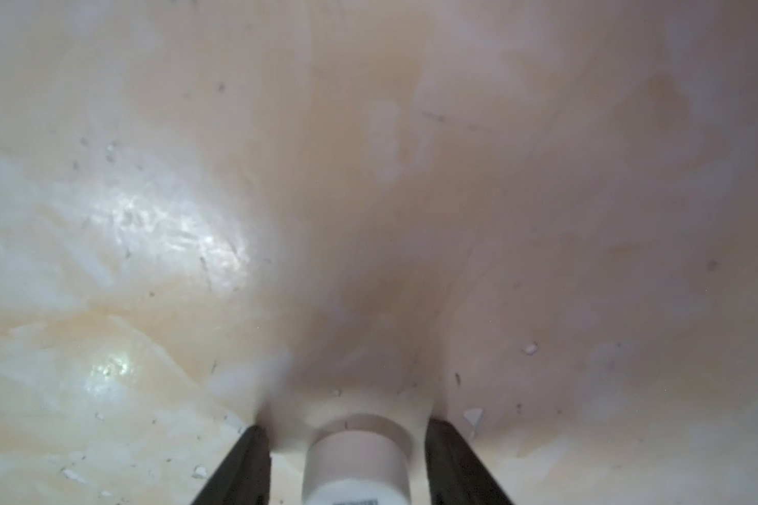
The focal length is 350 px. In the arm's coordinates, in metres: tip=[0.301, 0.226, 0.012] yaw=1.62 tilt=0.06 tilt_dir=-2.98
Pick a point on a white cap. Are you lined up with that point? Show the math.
White cap: pixel (356, 483)
Going straight down, the gripper lands at: (350, 443)
Gap right in the image ≈ 0.002 m
Gap up in the image ≈ 0.003 m
Image right, in the arm's axes = (cos(yaw), sin(yaw)) = (cos(1.62), sin(1.62)) = (-0.049, 0.999)
Image up, in the arm's axes = (-sin(yaw), cos(yaw)) = (-0.999, -0.049)
Move = gap right * image right + gap up * image up = 0.002 * (-0.049, 0.999) + 0.003 * (-0.999, -0.049) = (-0.003, 0.002) m
Goal = tip + move = (0.301, 0.226) + (-0.003, 0.002) = (0.298, 0.228) m
Length of the move = sqrt((-0.003)^2 + 0.002^2) = 0.004 m
Lined up (within 0.02 m)? 0.004 < 0.02, so yes
